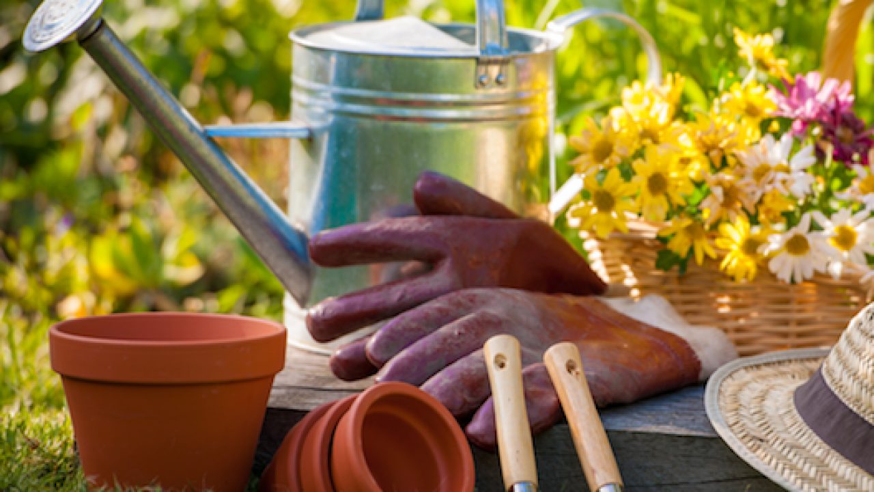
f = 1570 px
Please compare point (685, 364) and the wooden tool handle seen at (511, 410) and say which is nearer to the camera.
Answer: wooden tool handle seen at (511, 410)
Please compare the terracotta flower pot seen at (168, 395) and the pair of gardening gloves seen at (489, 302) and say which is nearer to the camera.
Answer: terracotta flower pot
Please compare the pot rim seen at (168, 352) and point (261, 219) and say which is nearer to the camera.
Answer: pot rim seen at (168, 352)
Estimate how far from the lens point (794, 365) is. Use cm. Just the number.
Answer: 110.4
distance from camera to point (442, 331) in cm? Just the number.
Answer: 104.8
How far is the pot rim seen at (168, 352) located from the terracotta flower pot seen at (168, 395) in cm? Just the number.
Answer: 2.9
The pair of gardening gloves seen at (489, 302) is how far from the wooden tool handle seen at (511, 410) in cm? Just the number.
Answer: 14.2
